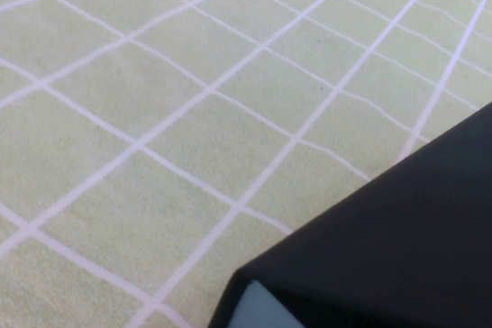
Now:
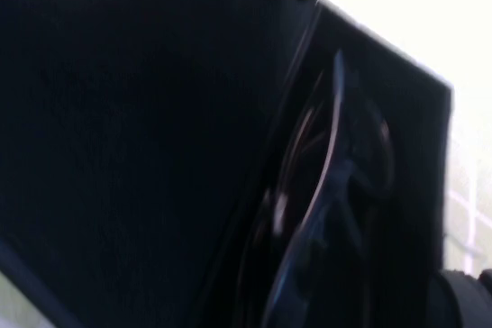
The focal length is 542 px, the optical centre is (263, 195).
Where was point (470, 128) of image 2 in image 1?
out of view
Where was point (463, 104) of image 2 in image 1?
out of view
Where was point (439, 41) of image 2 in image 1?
out of view
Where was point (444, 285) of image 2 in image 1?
on the gripper
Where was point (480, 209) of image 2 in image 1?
out of view
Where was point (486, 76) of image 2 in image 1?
out of view
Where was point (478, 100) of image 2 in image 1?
out of view
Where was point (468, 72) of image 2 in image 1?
out of view
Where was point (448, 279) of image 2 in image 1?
on the gripper
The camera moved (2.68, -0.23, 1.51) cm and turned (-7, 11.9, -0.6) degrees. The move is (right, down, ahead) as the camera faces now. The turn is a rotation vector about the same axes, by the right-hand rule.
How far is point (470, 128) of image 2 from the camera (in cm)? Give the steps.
In image 1: out of view, so can't triangulate
Estimated depth ~ 28.7 cm
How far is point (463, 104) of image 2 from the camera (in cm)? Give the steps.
In image 1: out of view, so can't triangulate
Estimated depth ~ 30.1 cm
